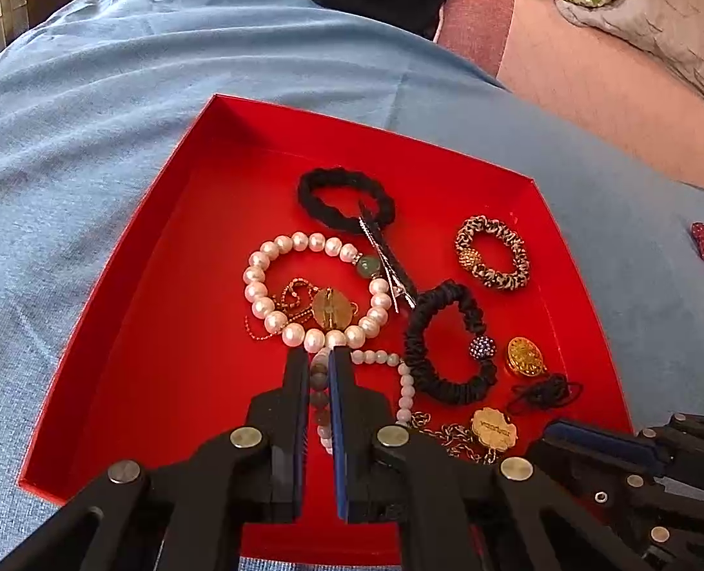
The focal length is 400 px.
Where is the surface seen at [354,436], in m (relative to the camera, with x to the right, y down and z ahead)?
(0.001, 0.033, 0.083)

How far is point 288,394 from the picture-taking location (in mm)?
97

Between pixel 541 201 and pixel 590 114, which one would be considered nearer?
pixel 541 201

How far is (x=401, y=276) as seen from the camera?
0.20m

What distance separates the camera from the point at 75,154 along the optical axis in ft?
0.64

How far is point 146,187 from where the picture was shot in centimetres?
20.2

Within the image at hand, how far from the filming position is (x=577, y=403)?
18.6 centimetres

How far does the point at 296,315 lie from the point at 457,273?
0.10 metres

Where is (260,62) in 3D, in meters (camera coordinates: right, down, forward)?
(-0.085, -0.213, 0.327)

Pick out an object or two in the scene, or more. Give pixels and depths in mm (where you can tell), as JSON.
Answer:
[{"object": "red tray", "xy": [117, 341], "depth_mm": 141}, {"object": "blue cloth", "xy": [0, 212], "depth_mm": 156}, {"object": "grey pillow", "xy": [697, 19]}, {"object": "black cord", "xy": [545, 393]}, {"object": "leopard scrunchie", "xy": [492, 253], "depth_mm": 248}, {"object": "gold brooch", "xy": [525, 356], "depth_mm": 196}]

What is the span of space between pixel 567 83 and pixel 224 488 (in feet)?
2.37

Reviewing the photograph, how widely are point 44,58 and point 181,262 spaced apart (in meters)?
0.30

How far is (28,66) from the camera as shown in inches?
8.87

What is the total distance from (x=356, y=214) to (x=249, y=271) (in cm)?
8.5

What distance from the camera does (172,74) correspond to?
27.3cm

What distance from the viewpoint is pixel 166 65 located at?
0.903 ft

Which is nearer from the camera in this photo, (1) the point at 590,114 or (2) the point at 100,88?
(2) the point at 100,88

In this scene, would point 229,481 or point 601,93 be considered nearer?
point 229,481
